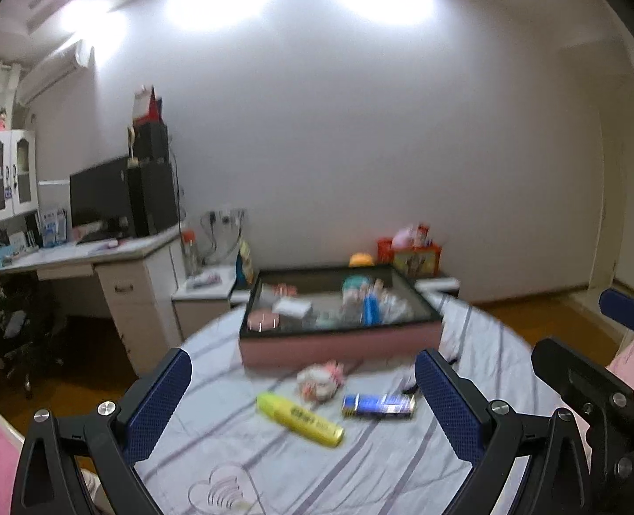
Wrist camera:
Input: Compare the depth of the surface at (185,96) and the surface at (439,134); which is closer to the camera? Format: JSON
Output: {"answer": "surface at (185,96)"}
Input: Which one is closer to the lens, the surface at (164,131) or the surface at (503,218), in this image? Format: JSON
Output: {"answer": "surface at (164,131)"}
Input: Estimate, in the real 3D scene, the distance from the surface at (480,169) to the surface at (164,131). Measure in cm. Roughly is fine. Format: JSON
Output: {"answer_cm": 190}
